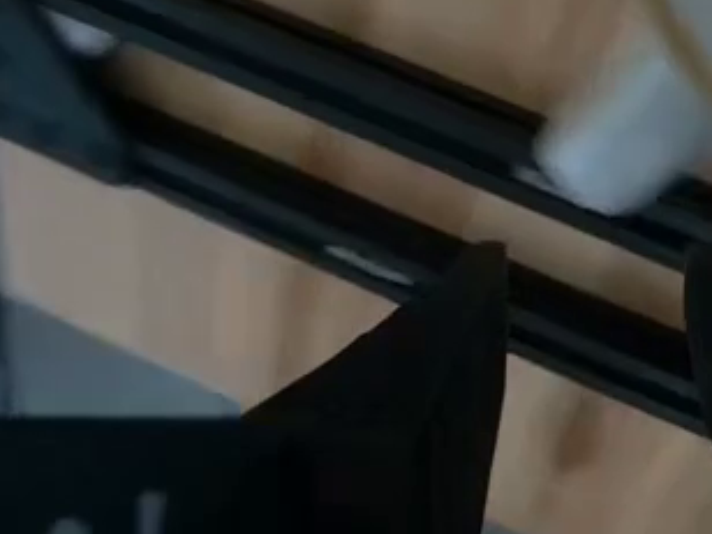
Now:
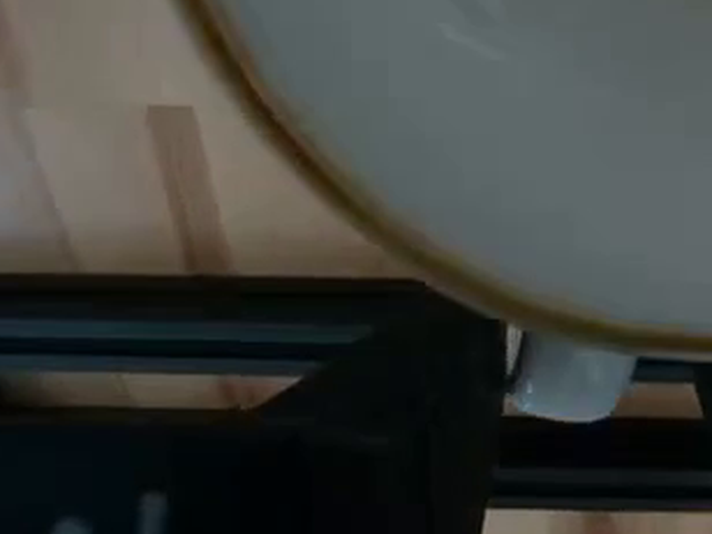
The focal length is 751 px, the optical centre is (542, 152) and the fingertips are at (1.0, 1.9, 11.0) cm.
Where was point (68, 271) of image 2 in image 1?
out of view
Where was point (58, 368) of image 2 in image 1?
[185, 61]
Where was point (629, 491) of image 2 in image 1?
[624, 378]
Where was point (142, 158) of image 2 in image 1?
out of view
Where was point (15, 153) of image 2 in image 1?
out of view
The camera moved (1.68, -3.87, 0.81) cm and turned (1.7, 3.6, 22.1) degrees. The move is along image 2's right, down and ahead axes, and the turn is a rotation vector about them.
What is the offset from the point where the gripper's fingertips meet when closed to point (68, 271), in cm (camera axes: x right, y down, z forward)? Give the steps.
In image 1: out of view, so can't triangulate
Depth: about 22.7 cm
Right of the camera: about -14.5 cm
Down from the camera: about 3.6 cm
From the fingertips = (right, down, depth) - fingertips = (-14.5, 3.6, 22.7) - (1.0, 1.9, 11.0) = (-15.5, 1.7, 11.7) cm
Is that point where the fingertips would close? no
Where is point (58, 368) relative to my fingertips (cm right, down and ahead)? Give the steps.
In image 1: (185, 61)
Lens distortion: small
Without the rotation = (185, 61) rotated by (-1.7, -3.6, -22.1) degrees = (122, 235)
Shift in y = 235 - 368 = -133 px
Pixels from centre = 235 - 152 = 83 px
Depth = (focal length * move down - pixels from centre * move ahead) / shift = (751 * (-3.87) - 83 * 0.81) / (-133) = (-2906.37 - 67.23) / (-133) = -2973.6 / (-133) = 22.4 cm
Right of the camera: about -14.6 cm
Down from the camera: about 6.5 cm
From the fingertips = (right, down, depth) - fingertips = (-14.6, 6.5, 22.4) - (1.0, 1.9, 11.0) = (-15.6, 4.6, 11.4) cm
Is that point where the fingertips would close? no
